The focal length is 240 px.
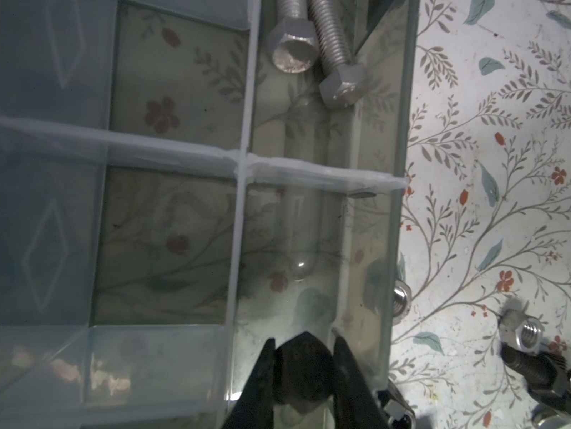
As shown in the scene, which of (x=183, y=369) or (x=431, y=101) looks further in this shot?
(x=431, y=101)

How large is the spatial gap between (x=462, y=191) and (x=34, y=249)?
0.788 ft

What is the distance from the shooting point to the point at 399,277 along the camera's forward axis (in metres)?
0.150

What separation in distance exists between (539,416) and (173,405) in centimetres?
25.9

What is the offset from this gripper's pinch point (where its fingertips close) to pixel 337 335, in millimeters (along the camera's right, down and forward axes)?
(25, 17, 50)

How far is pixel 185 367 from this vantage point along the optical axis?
0.424ft

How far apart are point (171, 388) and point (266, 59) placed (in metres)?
0.169

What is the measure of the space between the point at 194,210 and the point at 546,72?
0.266 metres

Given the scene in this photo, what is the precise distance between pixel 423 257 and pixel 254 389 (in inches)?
5.19

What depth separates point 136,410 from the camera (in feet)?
0.414

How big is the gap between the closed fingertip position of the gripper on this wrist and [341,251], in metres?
0.064

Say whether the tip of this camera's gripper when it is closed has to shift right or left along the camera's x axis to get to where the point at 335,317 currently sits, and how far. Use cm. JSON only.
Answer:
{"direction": "right", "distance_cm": 2.4}

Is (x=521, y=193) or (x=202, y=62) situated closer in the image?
(x=202, y=62)

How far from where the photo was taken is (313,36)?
4.50 inches

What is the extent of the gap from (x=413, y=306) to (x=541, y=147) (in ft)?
0.499

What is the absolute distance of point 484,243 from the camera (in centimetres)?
16.0

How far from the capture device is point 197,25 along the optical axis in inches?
5.01

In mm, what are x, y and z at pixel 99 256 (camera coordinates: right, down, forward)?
(-88, 19, 122)

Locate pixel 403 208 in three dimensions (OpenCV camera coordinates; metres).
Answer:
(0.076, -0.003, 0.149)

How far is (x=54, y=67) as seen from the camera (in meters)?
0.118

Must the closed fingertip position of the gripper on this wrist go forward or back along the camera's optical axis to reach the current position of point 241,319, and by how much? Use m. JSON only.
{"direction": "forward", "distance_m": 0.040}

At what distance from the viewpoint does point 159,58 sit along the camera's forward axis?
12.5cm

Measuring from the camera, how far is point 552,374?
149mm

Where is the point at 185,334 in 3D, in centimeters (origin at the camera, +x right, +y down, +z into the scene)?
(-5.1, 5.8, 12.9)
